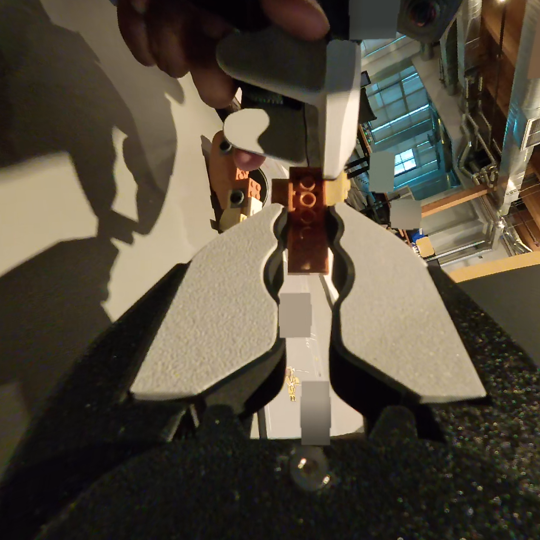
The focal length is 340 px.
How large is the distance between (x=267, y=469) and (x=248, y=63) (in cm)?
13.8

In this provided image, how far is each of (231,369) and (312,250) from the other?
7.3 centimetres

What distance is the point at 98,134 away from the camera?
7.70 inches

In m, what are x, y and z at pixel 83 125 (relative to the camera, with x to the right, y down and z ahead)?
(-0.098, -0.079, 0.189)

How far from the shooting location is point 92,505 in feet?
0.17

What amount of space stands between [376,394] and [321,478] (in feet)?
0.07

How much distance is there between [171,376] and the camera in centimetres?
7.1

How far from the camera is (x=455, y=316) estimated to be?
0.08 metres

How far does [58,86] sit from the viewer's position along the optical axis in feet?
0.60

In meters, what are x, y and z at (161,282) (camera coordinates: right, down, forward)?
(-0.027, 0.002, 0.093)

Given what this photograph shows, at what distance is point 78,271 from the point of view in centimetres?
16.3

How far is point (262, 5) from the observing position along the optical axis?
129mm

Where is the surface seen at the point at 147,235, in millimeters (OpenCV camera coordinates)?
(-69, -22, 206)

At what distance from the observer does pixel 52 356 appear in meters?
0.14

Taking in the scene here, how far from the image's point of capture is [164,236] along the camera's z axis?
21.8 centimetres
